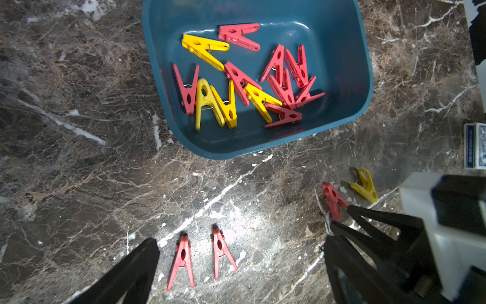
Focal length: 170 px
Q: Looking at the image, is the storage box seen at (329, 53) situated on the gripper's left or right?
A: Hmm, right.
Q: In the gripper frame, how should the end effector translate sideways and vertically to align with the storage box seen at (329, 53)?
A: Move the gripper 0.130 metres right and 0.091 metres up.
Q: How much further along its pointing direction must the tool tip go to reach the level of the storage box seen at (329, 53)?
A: 0.213 metres more.
